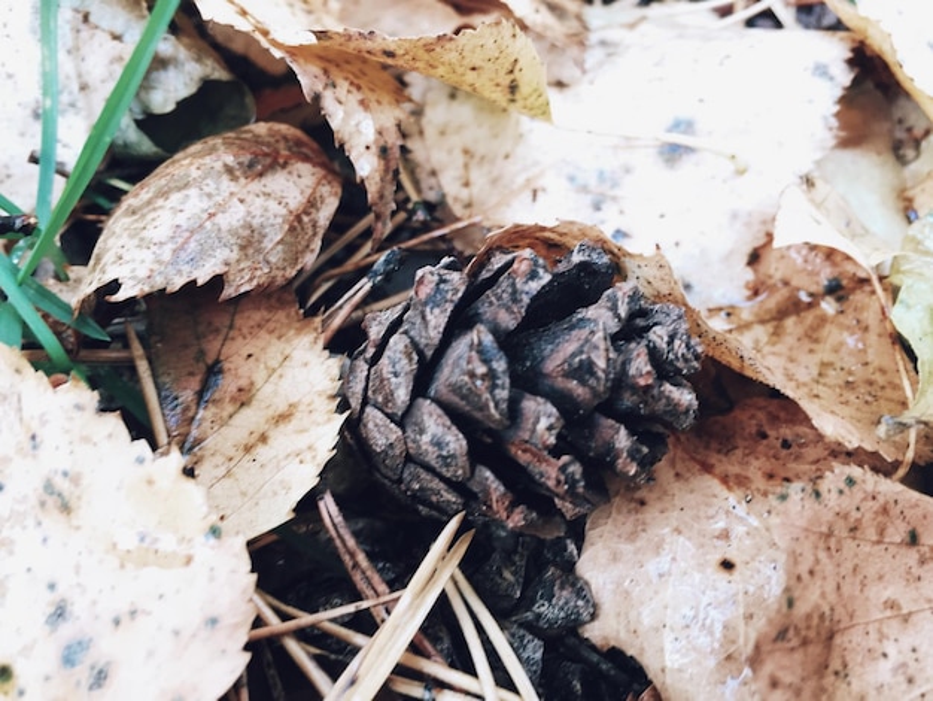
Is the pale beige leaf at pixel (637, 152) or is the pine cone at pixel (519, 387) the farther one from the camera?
The pale beige leaf is the farther one.
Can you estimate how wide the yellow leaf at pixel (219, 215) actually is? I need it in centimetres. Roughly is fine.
Maybe 2 centimetres.
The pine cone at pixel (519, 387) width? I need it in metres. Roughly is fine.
About 0.03 metres.
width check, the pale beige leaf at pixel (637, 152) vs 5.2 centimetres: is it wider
no
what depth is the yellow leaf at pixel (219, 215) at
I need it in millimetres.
The yellow leaf at pixel (219, 215) sits about 148 millimetres away.
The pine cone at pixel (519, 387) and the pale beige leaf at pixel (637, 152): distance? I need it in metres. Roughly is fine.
Estimated: 0.05 metres.
